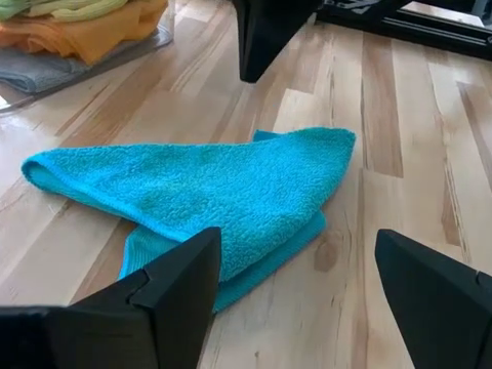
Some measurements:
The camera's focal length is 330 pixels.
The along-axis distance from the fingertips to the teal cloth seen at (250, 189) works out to 5.2 inches.
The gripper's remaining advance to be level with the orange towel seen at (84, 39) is 9.9 inches.
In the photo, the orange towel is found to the left of the gripper.
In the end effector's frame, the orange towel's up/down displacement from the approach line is 3.2 inches up.
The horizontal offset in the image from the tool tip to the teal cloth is 1.1 inches to the left.
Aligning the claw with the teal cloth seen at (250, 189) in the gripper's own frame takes 1.1 inches to the left and 1.1 inches down.
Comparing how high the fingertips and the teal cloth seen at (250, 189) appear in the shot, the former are lower.
